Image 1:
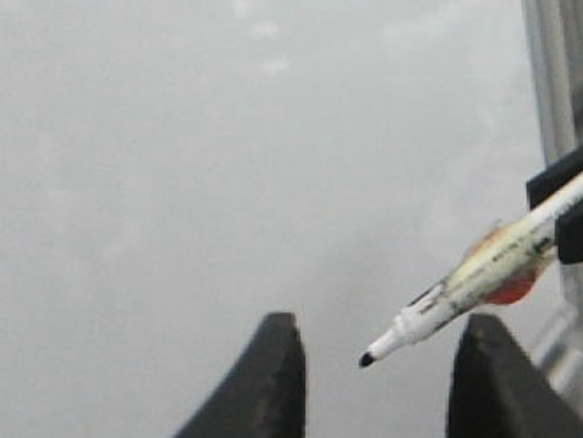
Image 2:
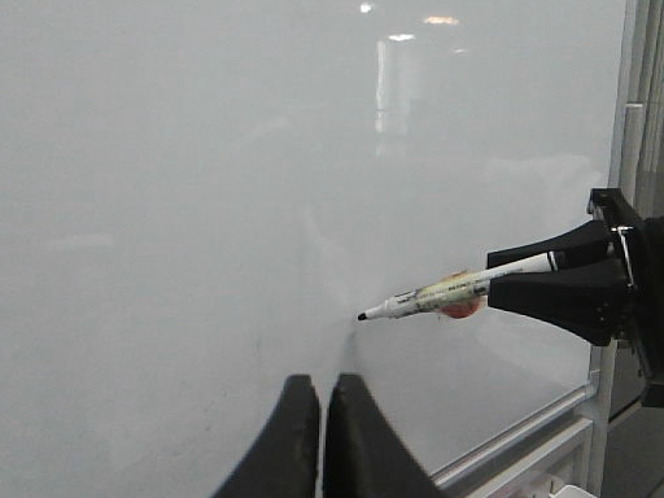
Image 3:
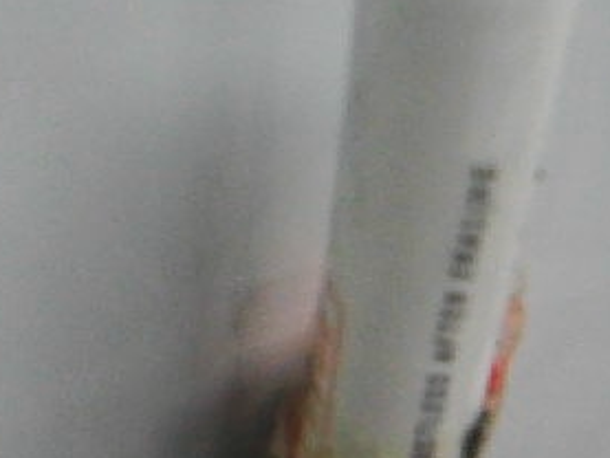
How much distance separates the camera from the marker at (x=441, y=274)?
3.4 inches.
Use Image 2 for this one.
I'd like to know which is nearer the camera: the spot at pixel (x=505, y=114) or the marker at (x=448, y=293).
The marker at (x=448, y=293).
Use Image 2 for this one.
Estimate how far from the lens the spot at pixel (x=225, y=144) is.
13.3 inches.
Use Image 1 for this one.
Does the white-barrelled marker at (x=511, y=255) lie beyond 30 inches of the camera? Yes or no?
No.
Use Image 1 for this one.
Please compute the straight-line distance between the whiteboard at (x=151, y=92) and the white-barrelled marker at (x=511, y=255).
6.2 inches.
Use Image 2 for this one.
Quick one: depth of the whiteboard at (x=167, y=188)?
12.6 inches.
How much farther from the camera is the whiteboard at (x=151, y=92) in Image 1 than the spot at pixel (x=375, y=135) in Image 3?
10.9 inches.
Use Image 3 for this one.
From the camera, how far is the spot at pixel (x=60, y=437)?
4.5 inches.
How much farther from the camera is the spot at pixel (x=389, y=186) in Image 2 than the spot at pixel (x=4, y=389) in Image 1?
4.5 inches.
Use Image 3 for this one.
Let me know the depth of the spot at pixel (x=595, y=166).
4.9 inches.
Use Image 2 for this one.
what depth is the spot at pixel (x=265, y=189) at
14.2 inches.
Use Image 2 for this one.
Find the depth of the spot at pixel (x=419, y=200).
18.2 inches.
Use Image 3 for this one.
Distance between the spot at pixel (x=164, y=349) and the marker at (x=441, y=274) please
1.5 inches.
